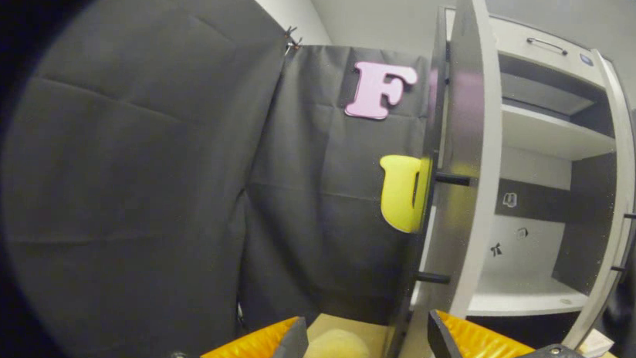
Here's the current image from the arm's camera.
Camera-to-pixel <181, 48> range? 58.8 cm.
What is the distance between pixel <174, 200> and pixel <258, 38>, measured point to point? 84.5 cm.
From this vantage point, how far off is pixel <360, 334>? 76.8 cm.
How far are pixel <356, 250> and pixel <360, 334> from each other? 39.5 cm.
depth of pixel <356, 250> 87.8 cm.
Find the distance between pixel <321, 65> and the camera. 109.3 cm.
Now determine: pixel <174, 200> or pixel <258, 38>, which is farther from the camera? Pixel <258, 38>.
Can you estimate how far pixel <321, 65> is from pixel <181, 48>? 69.4 cm.
